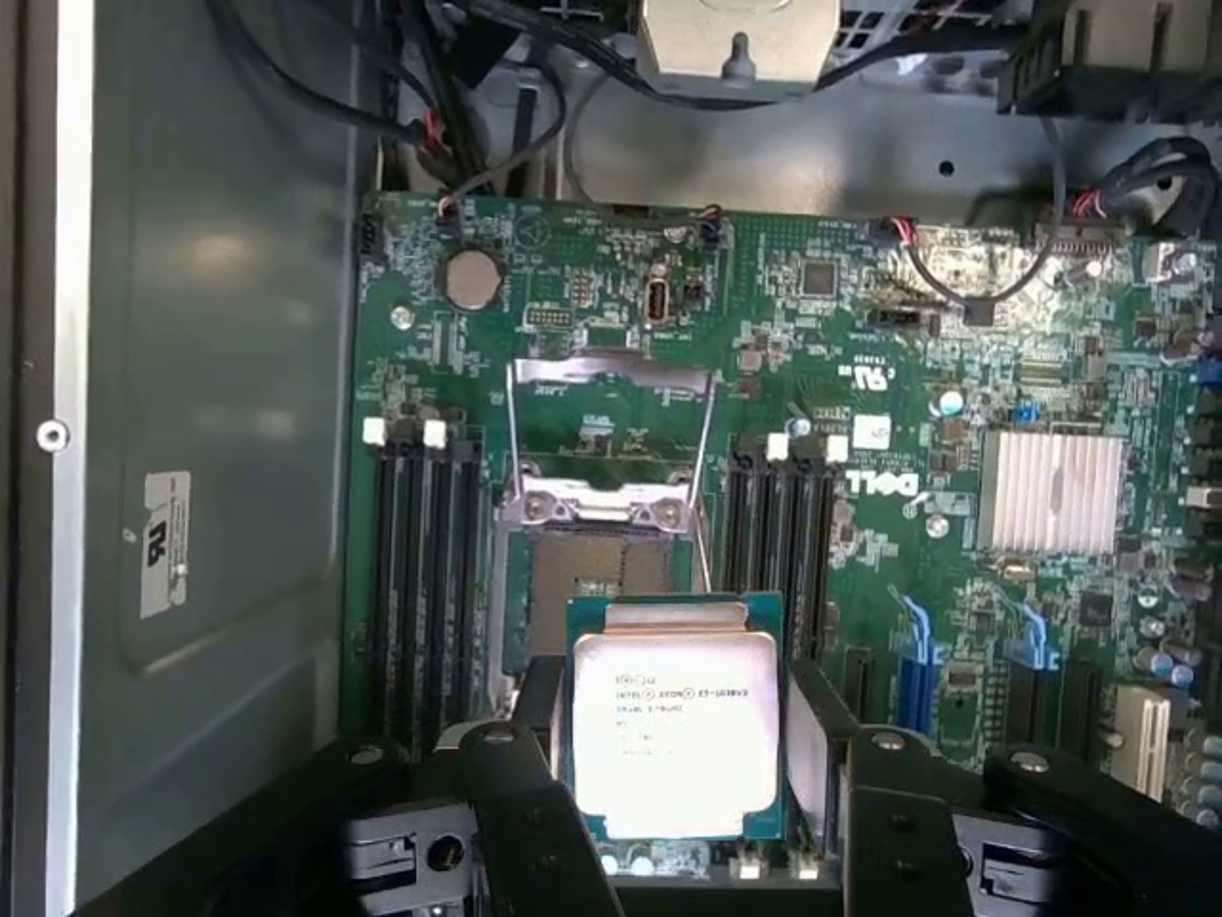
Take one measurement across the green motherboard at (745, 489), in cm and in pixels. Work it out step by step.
Actual size ≈ 30.0 cm
Edge pixels: (350, 469), (1185, 512)
Size in pixels = √((1185 − 350)² + (512 − 469)²) = 836 px
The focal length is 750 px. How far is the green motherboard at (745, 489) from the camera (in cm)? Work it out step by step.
Depth = focal length × actual size / size in pixels = 750 × 30.0 / 836 = 26.9 cm
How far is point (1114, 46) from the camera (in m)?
0.19
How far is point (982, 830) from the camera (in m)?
0.09
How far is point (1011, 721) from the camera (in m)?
0.27
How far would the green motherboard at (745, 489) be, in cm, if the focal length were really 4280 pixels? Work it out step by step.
Depth = focal length × actual size / size in pixels = 4280 × 30.0 / 836 = 153.6 cm
